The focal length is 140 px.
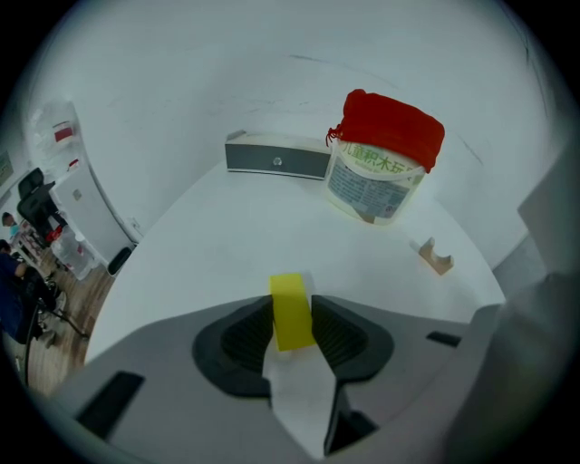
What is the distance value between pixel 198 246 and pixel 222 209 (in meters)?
0.074

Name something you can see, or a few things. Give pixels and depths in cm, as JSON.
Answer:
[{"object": "yellow block", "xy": [291, 320], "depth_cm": 10.0}, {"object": "red-topped container", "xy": [376, 177], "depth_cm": 17.1}]

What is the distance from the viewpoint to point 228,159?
27.5cm

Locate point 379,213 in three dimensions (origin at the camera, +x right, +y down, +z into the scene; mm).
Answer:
(147, -31, 205)

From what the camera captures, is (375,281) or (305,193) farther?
(305,193)

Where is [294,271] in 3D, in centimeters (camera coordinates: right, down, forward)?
(0.3, 4.2, 14.2)

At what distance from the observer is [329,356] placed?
6.9cm

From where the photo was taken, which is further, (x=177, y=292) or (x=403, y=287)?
(x=403, y=287)

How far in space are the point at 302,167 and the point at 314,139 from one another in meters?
0.149

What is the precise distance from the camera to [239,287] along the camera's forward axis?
0.122 metres

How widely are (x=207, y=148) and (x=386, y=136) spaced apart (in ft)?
1.645

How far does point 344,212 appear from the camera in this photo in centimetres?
23.4

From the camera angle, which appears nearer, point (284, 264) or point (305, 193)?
point (284, 264)

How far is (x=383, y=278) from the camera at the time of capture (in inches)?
5.80

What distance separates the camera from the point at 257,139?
287 mm

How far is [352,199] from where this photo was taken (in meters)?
0.214

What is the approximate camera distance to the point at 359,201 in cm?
20.8

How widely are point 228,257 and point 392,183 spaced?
0.241 meters
